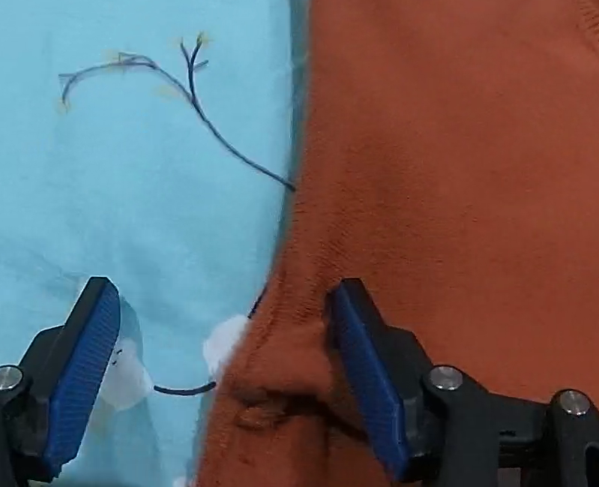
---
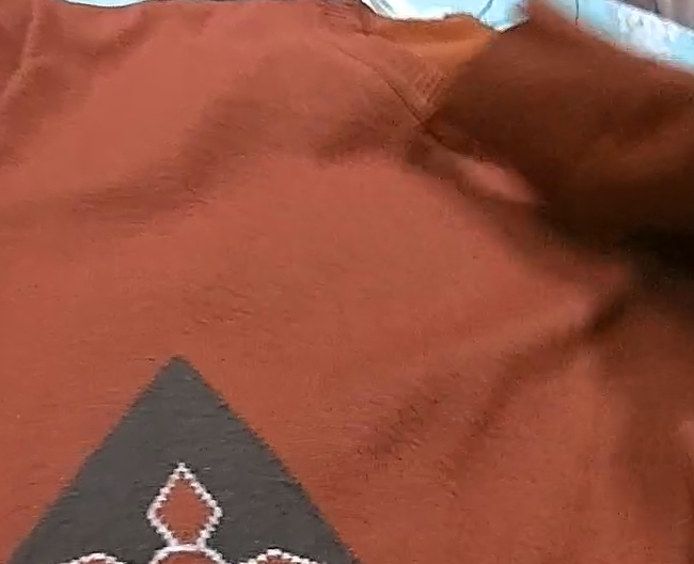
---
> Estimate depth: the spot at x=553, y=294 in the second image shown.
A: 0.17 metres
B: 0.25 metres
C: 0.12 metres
B
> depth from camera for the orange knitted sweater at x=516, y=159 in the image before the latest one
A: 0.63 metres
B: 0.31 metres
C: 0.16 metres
C
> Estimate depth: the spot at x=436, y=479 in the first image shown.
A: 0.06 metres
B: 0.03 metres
A
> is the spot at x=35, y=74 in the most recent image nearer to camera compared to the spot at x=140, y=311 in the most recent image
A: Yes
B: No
B
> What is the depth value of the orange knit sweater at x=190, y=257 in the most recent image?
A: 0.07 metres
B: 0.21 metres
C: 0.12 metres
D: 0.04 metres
B
